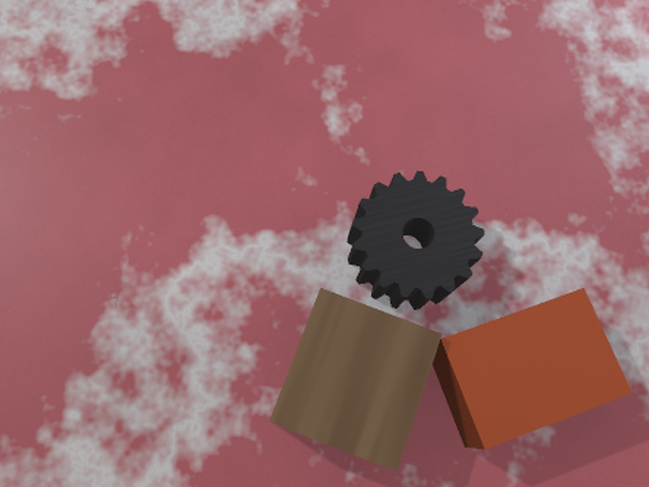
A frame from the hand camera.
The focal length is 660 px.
The gear @ (x=421, y=223) lies at roughly 19.6 centimetres from the camera.
Checking the spot at pixel (x=507, y=19) against the block @ (x=357, y=379), the one with less depth is the block @ (x=357, y=379).
The range offset of the spot at pixel (x=586, y=76) beyond the spot at pixel (x=24, y=401) is 3.9 centimetres.
The spot at pixel (x=370, y=465) lies at roughly 19.1 centimetres from the camera.
The distance between the lens and the spot at pixel (x=81, y=338) is 19.6 centimetres.
The camera sees the spot at pixel (x=471, y=256) at a depth of 19.0 centimetres.
In the real scene, the spot at pixel (x=24, y=401) and the block @ (x=357, y=379) are separated by 9.8 centimetres, point to point.
